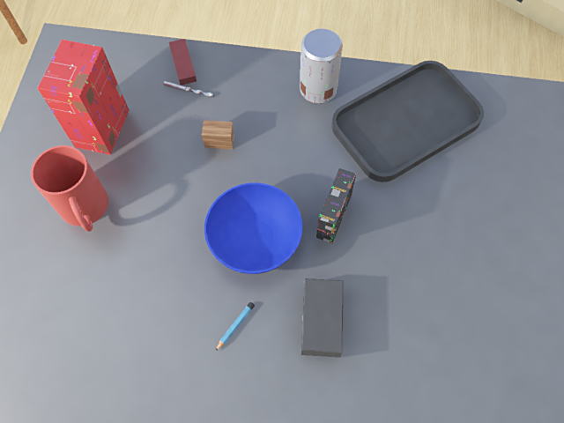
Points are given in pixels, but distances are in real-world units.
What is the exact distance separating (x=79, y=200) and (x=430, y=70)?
0.64 metres

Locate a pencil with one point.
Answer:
(235, 325)

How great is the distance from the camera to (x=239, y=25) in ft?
7.11

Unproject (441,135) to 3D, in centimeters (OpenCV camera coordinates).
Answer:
(26.9, -12.9, 101.0)

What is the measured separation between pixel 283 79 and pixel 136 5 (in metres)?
1.37

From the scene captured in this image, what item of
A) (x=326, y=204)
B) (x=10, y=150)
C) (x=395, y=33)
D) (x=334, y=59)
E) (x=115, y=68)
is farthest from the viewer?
(x=395, y=33)

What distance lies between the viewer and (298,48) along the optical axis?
212.3 centimetres

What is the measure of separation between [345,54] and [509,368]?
1.48 meters

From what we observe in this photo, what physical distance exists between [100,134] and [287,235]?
337mm

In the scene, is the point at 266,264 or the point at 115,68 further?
the point at 115,68

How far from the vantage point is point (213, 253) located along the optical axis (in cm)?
87.7

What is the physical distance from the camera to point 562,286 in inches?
35.46

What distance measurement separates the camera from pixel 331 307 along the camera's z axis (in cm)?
85.4

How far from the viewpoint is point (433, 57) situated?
2100 mm

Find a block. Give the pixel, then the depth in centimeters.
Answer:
[218, 134], 96.9 centimeters

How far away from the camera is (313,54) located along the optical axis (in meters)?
0.93

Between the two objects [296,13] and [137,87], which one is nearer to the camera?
[137,87]

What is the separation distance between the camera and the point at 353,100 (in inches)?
40.18

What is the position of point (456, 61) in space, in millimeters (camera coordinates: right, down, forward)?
(610, -527, 2093)
